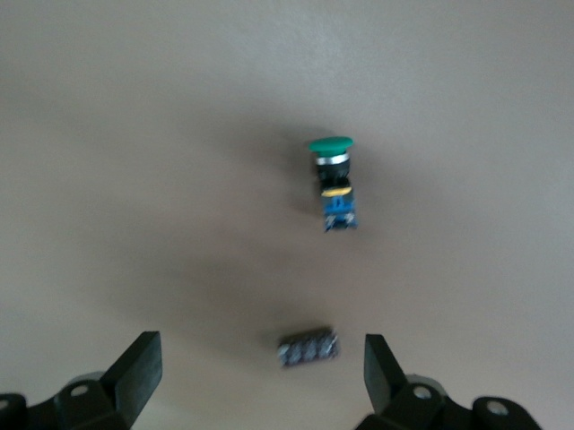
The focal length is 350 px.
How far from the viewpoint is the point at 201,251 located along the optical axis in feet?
1.19

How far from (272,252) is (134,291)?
0.16 meters

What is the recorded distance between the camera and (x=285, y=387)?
416 mm

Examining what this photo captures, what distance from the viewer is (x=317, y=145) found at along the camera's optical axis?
0.30 metres

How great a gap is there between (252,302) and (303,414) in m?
0.17

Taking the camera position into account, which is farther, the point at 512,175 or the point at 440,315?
the point at 440,315

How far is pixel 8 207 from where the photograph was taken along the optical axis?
35.8cm

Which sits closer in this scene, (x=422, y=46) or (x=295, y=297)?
(x=422, y=46)

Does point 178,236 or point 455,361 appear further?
point 455,361

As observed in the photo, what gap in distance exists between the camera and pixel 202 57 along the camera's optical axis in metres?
0.30

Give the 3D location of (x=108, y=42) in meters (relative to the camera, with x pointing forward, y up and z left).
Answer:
(0.300, 0.152, 0.158)

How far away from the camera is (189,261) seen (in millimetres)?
367

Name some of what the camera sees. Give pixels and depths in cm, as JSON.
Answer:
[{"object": "button", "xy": [332, 184], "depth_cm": 30.1}, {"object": "small black ribbed cylinder", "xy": [308, 348], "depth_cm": 36.9}]

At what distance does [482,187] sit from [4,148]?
46.3 centimetres

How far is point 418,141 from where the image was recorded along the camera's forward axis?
0.31 metres

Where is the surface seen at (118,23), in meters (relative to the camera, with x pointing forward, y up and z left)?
(0.295, 0.166, 0.146)

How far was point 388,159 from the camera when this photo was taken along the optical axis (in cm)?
32.0

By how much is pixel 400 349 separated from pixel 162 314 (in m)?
0.27
